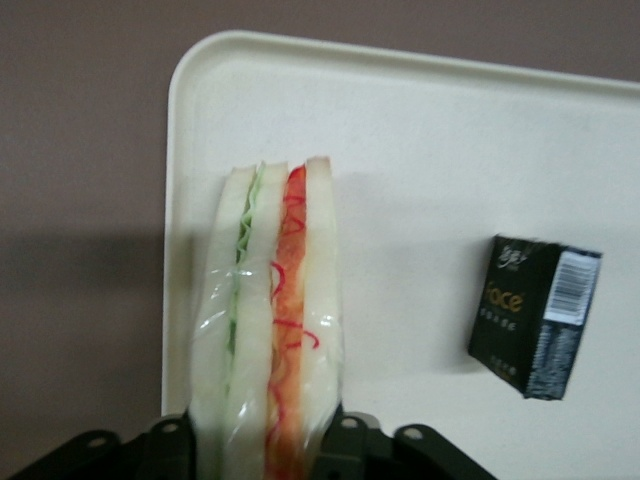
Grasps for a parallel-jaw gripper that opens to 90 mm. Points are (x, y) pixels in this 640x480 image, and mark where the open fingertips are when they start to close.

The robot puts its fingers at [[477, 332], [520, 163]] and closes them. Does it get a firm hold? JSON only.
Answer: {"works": false, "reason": "slips"}

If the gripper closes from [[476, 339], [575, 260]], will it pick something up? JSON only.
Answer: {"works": false, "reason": "slips"}

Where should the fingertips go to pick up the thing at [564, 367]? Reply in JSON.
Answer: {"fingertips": [[506, 386], [522, 226]]}

